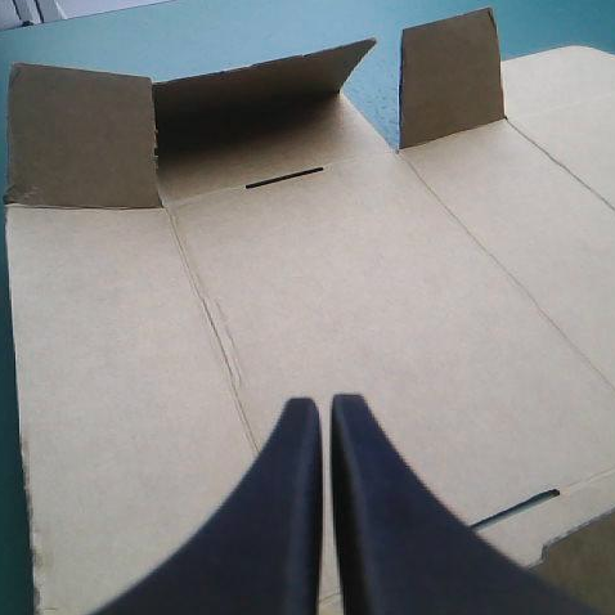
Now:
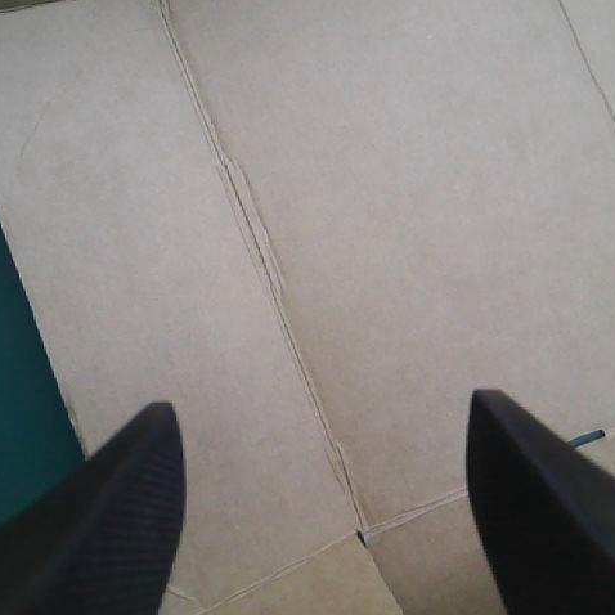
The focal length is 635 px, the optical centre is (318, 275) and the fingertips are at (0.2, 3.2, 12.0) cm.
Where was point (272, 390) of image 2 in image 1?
[222, 457]
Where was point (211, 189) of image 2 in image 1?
[189, 312]
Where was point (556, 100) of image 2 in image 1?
[459, 260]
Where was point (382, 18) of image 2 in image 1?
[327, 222]
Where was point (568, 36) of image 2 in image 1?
[460, 229]
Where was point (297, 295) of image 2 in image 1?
[254, 384]
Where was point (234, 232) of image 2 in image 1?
[204, 341]
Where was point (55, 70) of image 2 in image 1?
[86, 239]
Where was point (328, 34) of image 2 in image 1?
[289, 230]
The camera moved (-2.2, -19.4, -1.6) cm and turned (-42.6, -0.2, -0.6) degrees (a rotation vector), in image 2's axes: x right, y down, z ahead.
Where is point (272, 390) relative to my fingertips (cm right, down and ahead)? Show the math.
Match in image 1: (222, 457)
Lens distortion: small
Corrected for the turn = (222, 457) rotated by (42.6, 0.2, 0.6) degrees = (218, -44)
Disparity in y = -44 − 390 = -434 px
Pixels from centre = -44 − 275 = -319 px
Depth = (focal length × move down − pixels from centre × move ahead) / disparity = (635 × (-19.4) − (-319) × (-1.6)) / (-434) = (-12319 − 510.4) / (-434) = -12829.4 / (-434) = 29.6 cm
Right of the camera = (x − centre x) × depth / focal length = (272 − 318) × 29.6 / 635 = -2.1 cm
Down from the camera = (y − centre y) × depth / focal length = (390 − 275) × 29.6 / 635 = 5.4 cm
Offset = (right, down, depth) − fingertips = (-2.1, 5.4, 29.6) − (0.2, 3.2, 12.0) = (-2.3, 2.2, 17.6) cm
Between the fingers? no
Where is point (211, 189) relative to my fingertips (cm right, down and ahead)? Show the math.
Match in image 1: (189, 312)
Lens distortion: small
Corrected for the turn = (189, 312) rotated by (42.6, 0.2, 0.6) degrees = (157, -246)
Disparity in y = -246 − 189 = -435 px
Pixels from centre = -246 − 275 = -521 px
Depth = (focal length × move down − pixels from centre × move ahead) / disparity = (635 × (-19.4) − (-521) × (-1.6)) / (-435) = (-12319 − 833.6) / (-435) = -13152.6 / (-435) = 30.2 cm
Right of the camera = (x − centre x) × depth / focal length = (211 − 318) × 30.2 / 635 = -5.1 cm
Down from the camera = (y − centre y) × depth / focal length = (189 − 275) × 30.2 / 635 = -4.1 cm
Offset = (right, down, depth) − fingertips = (-5.1, -4.1, 30.2) − (0.2, 3.2, 12.0) = (-5.3, -7.3, 18.2) cm
Between the fingers? no
